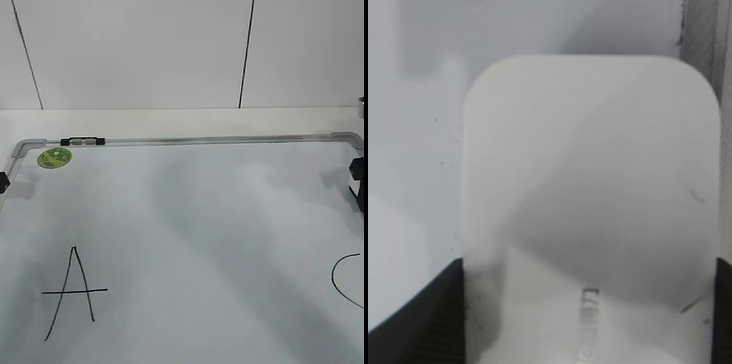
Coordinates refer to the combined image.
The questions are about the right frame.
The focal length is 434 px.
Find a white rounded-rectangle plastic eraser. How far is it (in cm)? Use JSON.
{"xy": [589, 201], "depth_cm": 10.3}
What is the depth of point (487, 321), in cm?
10.5
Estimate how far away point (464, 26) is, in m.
0.13
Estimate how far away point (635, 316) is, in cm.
10.4
